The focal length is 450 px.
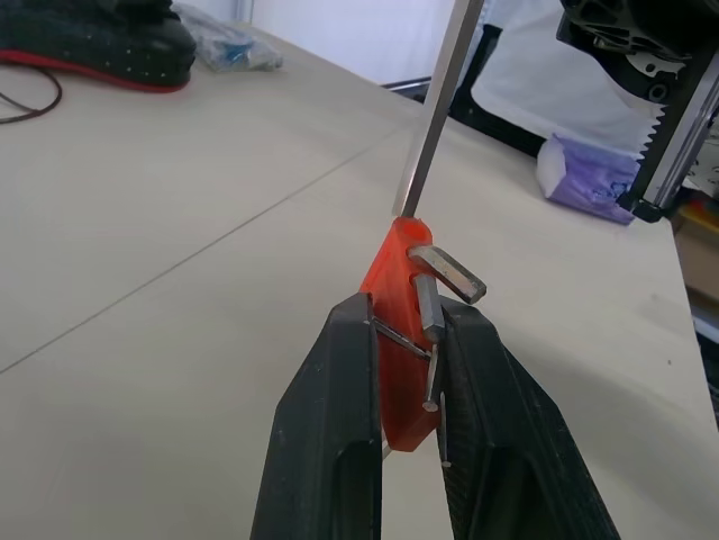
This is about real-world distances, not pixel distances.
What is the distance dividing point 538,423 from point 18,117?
450 millimetres

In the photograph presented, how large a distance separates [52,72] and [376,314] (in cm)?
50.3

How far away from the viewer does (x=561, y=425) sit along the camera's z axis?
2.51 inches

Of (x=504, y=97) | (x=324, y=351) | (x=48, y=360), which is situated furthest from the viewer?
(x=504, y=97)

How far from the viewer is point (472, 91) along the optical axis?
2.276ft

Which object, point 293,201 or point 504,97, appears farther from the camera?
point 504,97

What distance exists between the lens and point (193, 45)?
0.491m

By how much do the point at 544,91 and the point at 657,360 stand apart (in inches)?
16.40

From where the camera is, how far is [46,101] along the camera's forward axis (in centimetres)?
39.1

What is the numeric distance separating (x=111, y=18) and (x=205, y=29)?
17.7 cm

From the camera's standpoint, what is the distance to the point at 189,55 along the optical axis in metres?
0.481

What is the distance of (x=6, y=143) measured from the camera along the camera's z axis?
32.9cm

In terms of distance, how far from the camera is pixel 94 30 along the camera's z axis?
1.354ft

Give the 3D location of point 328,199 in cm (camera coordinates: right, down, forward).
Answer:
(-2.9, -6.8, 40.3)

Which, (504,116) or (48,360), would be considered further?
(504,116)

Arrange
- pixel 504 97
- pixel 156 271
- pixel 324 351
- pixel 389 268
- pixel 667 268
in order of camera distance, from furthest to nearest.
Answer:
pixel 504 97 → pixel 667 268 → pixel 156 271 → pixel 389 268 → pixel 324 351

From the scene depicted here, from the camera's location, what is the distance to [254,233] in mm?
335

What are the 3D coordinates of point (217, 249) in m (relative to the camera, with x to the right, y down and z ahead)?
(-0.100, -0.018, 0.311)

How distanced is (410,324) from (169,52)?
1.608 feet

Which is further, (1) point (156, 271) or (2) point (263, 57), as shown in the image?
(2) point (263, 57)

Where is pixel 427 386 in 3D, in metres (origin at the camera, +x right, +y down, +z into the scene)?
(0.012, 0.019, 0.077)

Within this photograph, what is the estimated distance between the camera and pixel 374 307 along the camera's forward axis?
0.100 metres

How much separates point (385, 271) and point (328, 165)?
376 mm
